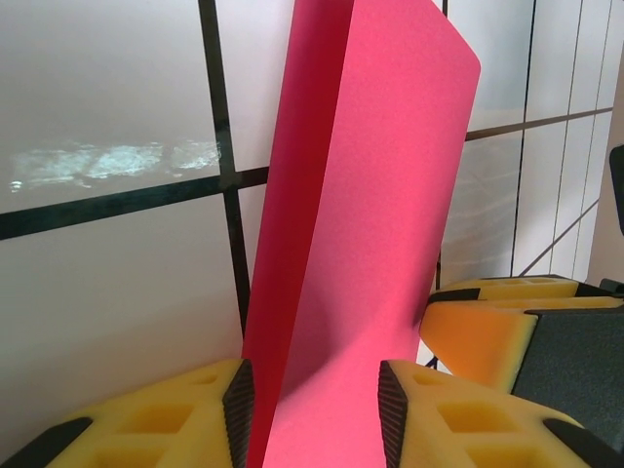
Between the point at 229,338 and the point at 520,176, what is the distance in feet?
0.676

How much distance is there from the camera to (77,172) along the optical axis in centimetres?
6.4

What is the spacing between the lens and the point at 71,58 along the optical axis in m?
0.061

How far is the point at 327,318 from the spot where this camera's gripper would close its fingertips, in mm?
15

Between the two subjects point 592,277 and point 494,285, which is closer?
point 494,285

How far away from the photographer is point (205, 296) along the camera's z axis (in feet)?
0.283

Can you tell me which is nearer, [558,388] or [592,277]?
[558,388]

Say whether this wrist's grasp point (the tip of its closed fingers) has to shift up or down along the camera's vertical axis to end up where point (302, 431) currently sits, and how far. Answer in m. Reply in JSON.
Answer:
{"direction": "down", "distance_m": 0.019}

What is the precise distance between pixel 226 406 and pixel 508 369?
89 mm

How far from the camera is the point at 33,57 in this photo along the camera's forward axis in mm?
58

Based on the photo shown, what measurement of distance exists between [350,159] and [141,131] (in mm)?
49

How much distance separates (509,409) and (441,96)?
0.098m

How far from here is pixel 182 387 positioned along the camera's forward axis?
75 millimetres

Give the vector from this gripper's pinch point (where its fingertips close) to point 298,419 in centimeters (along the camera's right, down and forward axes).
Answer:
(-0.4, 1.4, 0.7)

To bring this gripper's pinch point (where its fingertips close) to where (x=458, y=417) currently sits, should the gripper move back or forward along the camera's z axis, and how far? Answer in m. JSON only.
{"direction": "back", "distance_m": 0.022}

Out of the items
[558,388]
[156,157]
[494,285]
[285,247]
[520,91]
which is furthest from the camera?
[520,91]

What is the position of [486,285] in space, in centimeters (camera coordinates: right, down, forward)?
(7.6, 2.1, 16.7)

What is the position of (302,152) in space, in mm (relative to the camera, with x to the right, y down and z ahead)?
(-2, -20, 92)

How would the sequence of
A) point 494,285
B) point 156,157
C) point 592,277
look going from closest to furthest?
1. point 156,157
2. point 494,285
3. point 592,277

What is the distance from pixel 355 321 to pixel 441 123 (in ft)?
0.239

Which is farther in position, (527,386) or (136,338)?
(527,386)

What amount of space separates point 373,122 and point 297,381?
0.230ft

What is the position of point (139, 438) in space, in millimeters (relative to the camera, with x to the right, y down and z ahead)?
(-27, 32, 60)

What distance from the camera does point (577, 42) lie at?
27.2cm

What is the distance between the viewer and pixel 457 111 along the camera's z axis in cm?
13.9

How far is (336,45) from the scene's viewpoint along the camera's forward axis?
90 mm

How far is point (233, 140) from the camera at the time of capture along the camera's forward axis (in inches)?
3.35
